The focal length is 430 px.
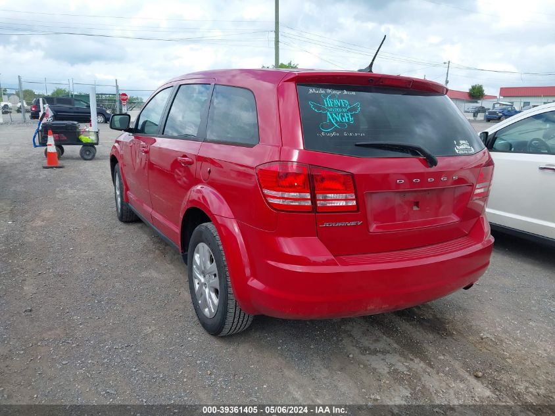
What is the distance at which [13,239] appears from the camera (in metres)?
4.94

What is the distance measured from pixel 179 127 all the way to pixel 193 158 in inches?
25.4

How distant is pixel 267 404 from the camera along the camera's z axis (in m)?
2.41

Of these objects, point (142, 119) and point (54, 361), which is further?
point (142, 119)

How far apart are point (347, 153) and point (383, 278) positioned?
726 millimetres

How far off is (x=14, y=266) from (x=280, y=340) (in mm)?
2837

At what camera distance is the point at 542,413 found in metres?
2.36

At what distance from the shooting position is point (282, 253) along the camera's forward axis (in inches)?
91.5

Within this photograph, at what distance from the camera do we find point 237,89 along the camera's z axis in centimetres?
297

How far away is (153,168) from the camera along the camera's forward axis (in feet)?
13.1

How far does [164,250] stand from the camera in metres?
4.75

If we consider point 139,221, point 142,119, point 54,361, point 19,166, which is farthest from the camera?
point 19,166

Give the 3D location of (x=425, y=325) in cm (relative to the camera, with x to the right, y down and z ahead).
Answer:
(113, 90, 328)

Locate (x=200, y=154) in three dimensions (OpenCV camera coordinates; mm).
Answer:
(-547, -385, 3075)

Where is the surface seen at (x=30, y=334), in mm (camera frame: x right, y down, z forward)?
(-1733, 890, 3025)

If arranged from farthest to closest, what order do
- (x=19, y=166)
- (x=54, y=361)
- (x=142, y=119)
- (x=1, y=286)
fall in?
(x=19, y=166)
(x=142, y=119)
(x=1, y=286)
(x=54, y=361)

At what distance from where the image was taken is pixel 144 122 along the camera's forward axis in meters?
4.65

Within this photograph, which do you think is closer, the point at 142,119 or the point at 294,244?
the point at 294,244

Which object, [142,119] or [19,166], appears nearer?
[142,119]

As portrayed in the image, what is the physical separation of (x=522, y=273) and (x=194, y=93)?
3699mm

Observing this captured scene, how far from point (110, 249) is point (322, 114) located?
10.7ft

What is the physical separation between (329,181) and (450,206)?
3.08ft

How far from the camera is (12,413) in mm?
2277
